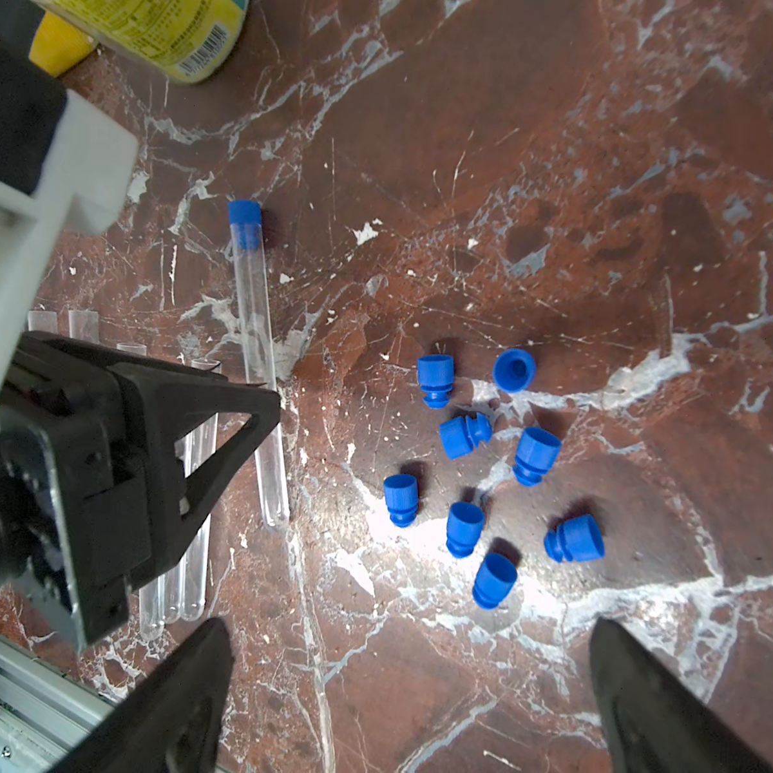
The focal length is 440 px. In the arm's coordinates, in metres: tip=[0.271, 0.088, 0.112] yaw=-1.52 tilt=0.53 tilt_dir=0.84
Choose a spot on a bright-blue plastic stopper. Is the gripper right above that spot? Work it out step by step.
Bright-blue plastic stopper: at (469, 430)
Spot straight below the gripper: (501, 489)
Error right in the picture ≈ -0.012 m
Error up in the picture ≈ 0.026 m
Picture right, in the arm's axes = (cos(yaw), sin(yaw)) = (cos(-1.52), sin(-1.52)) = (0.051, -0.999)
Picture up, in the arm's axes = (-sin(yaw), cos(yaw)) = (0.999, 0.051)
Move = error right × picture right + error up × picture up = -0.012 × (0.051, -0.999) + 0.026 × (0.999, 0.051) = (0.025, 0.013) m
New position = tip + move = (0.271, 0.088) + (0.025, 0.013) = (0.296, 0.101) m
Distance to move = √(0.025² + 0.013²) = 0.028 m
Lined up (within 0.02 m)? 0.028 ≥ 0.02, so no
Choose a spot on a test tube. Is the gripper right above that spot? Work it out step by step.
Test tube: at (247, 213)
Spot straight below the gripper: (501, 489)
Error right in the picture ≈ -0.126 m
Error up in the picture ≈ 0.119 m
Picture right, in the arm's axes = (cos(yaw), sin(yaw)) = (cos(-1.52), sin(-1.52)) = (0.051, -0.999)
Picture up, in the arm's axes = (-sin(yaw), cos(yaw)) = (0.999, 0.051)
Move = error right × picture right + error up × picture up = -0.126 × (0.051, -0.999) + 0.119 × (0.999, 0.051) = (0.112, 0.132) m
New position = tip + move = (0.271, 0.088) + (0.112, 0.132) = (0.383, 0.220) m
Distance to move = √(0.112² + 0.132²) = 0.173 m
Lined up (within 0.02 m)? 0.173 ≥ 0.02, so no
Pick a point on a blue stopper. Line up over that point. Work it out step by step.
Blue stopper: at (572, 543)
Spot straight below the gripper: (501, 489)
Error right in the picture ≈ 0.030 m
Error up in the picture ≈ -0.013 m
Picture right, in the arm's axes = (cos(yaw), sin(yaw)) = (cos(-1.52), sin(-1.52)) = (0.051, -0.999)
Picture up, in the arm's axes = (-sin(yaw), cos(yaw)) = (0.999, 0.051)
Move = error right × picture right + error up × picture up = 0.030 × (0.051, -0.999) + (-0.013) × (0.999, 0.051) = (-0.011, -0.031) m
New position = tip + move = (0.271, 0.088) + (-0.011, -0.031) = (0.260, 0.057) m
Distance to move = √((-0.011)² + (-0.031)²) = 0.033 m
Already lined up (within 0.02 m)? 0.033 ≥ 0.02, so no
